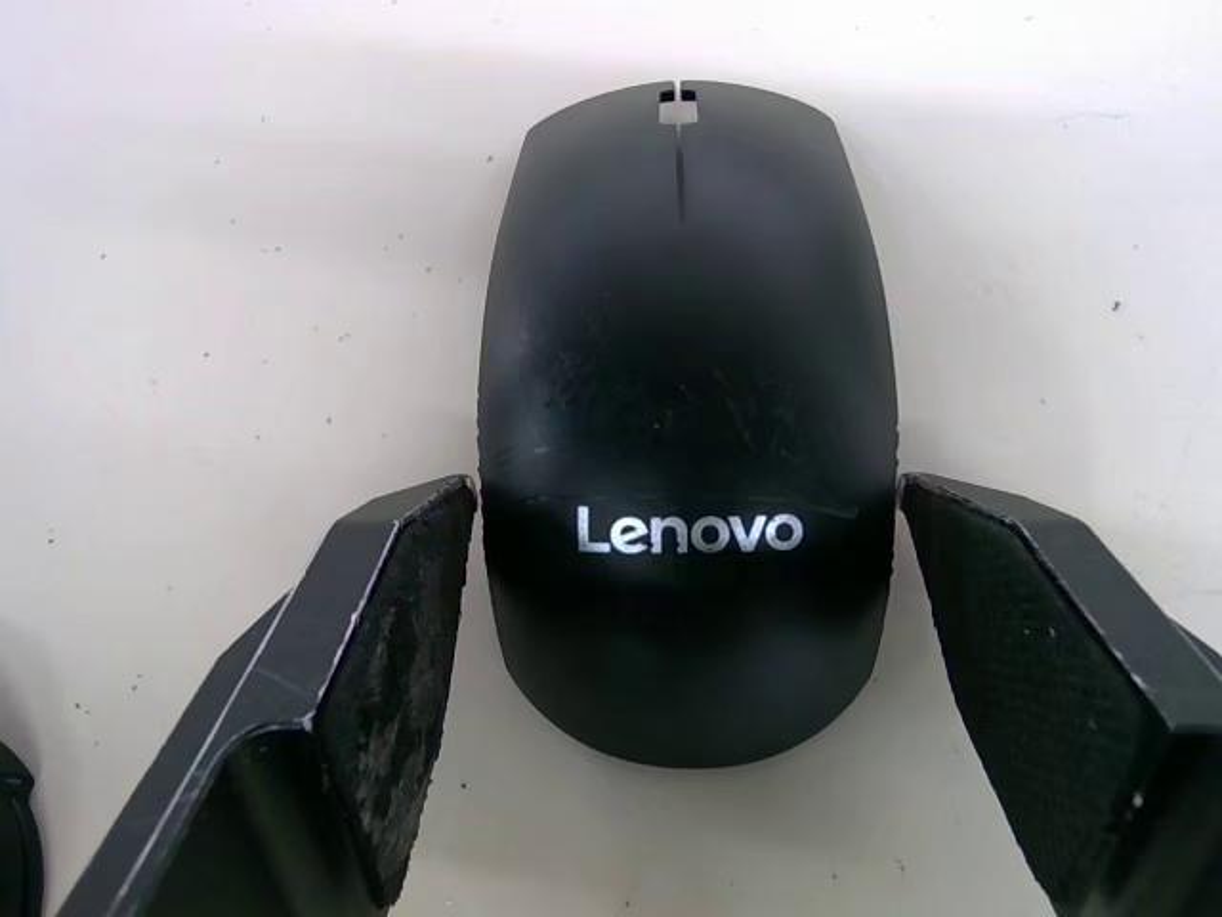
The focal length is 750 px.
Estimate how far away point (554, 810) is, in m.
0.092
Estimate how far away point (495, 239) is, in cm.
12.6
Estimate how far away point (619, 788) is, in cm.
9.4
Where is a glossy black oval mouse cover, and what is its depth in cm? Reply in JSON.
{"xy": [690, 377], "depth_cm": 9.1}
